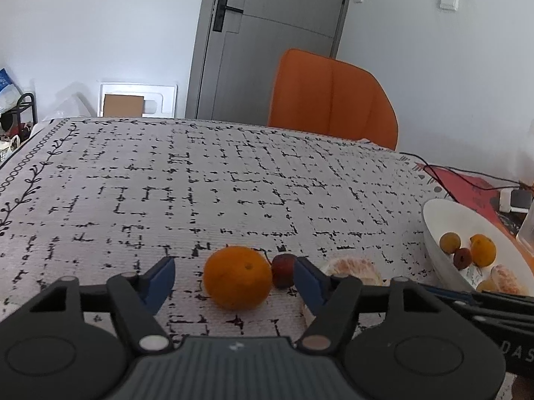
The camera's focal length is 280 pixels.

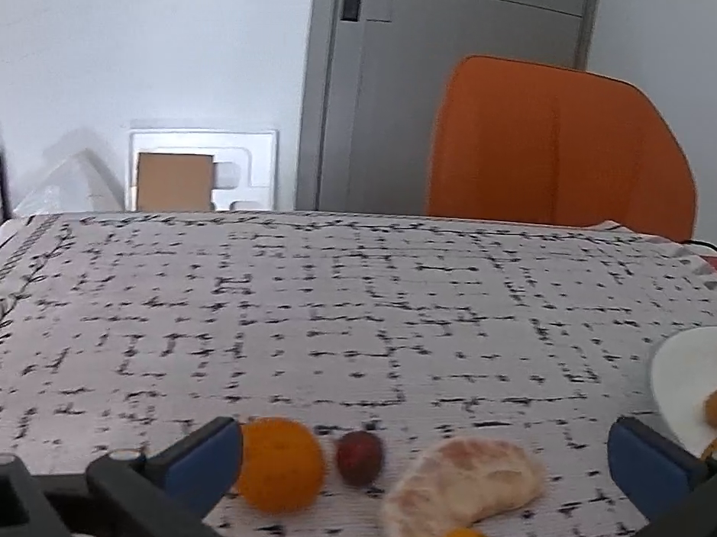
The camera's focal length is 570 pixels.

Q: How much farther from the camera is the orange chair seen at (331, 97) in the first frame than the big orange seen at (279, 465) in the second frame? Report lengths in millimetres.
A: 543 mm
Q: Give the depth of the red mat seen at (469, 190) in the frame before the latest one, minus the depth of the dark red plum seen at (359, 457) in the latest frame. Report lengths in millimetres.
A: 252 mm
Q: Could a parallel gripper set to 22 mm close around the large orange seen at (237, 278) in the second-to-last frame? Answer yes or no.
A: no
